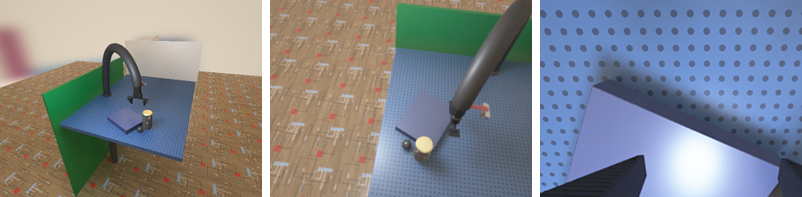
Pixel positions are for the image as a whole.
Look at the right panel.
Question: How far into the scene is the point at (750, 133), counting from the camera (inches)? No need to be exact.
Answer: The camera is 9in from the point at (750, 133).

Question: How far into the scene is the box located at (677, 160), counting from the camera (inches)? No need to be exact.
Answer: The camera is 8in from the box located at (677, 160).

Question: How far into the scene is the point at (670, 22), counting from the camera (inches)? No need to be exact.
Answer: The camera is 8in from the point at (670, 22).

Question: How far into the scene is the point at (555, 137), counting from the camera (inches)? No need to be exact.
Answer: The camera is 11in from the point at (555, 137).

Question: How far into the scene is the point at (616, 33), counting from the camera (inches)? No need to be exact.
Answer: The camera is 9in from the point at (616, 33).

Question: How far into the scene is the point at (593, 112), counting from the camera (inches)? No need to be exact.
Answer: The camera is 8in from the point at (593, 112).

